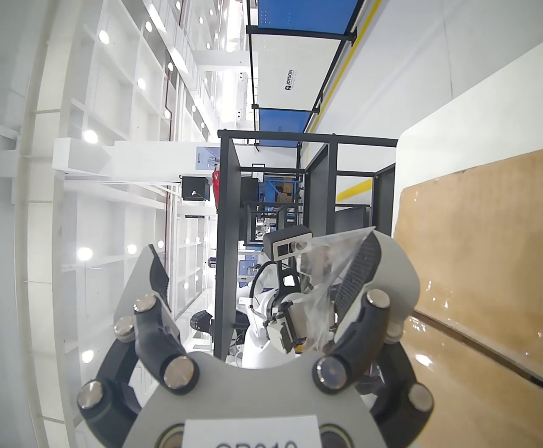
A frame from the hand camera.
The depth of the surface at column 332, row 137 is 0.6 metres.
The surface at column 77, row 351 sits 3.0 metres from the camera.
The distance from the surface at column 108, row 274 to the surface at column 405, row 79 is 4.8 metres.
The surface at column 394, row 114 lies at roughly 1.5 metres from the camera.
From the viewpoint of this photo, the surface at column 108, row 274 is 3.6 metres away.
